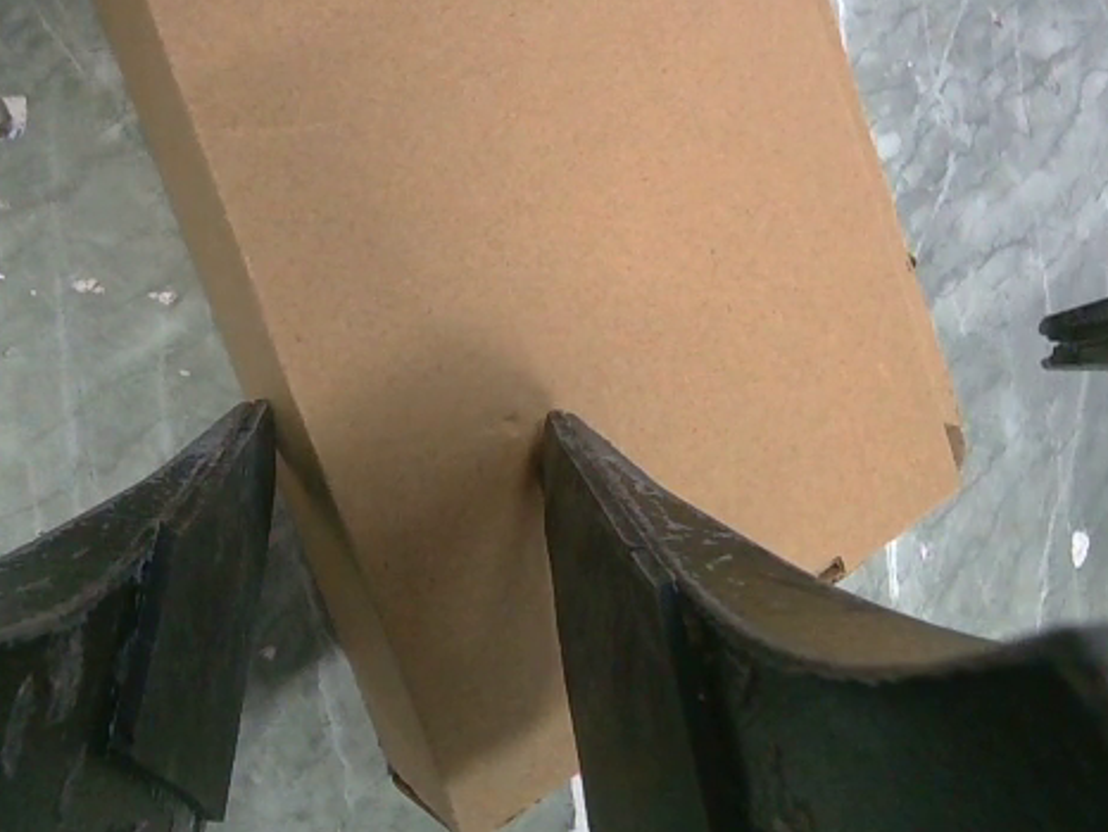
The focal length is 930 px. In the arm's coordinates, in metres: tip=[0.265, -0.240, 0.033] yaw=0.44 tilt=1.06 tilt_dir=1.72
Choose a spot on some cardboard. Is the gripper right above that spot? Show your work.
Cardboard: pixel (471, 22)
Where the gripper would land: (426, 437)
Offset right in the picture ≈ 0.002 m
Offset up in the picture ≈ 0.066 m
Picture right, in the arm's axes = (cos(yaw), sin(yaw)) = (cos(0.44), sin(0.44)) = (0.905, 0.426)
Picture up, in the arm's axes = (-sin(yaw), cos(yaw)) = (-0.426, 0.905)
Move = offset right × picture right + offset up × picture up = 0.002 × (0.905, 0.426) + 0.066 × (-0.426, 0.905) = (-0.026, 0.061) m
Target = tip + move = (0.265, -0.240) + (-0.026, 0.061) = (0.239, -0.179) m
Length of the move = √((-0.026)² + 0.061²) = 0.066 m
Lined up (within 0.02 m)? 0.066 ≥ 0.02, so no
